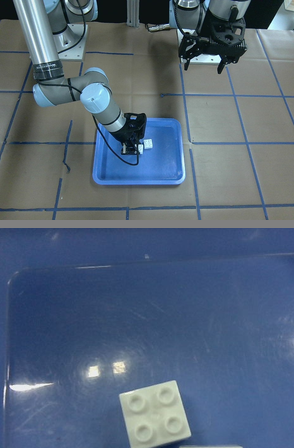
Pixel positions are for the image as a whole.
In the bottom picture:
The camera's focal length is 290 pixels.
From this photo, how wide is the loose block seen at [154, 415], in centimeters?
3.2cm.
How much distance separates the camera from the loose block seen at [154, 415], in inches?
6.2in.
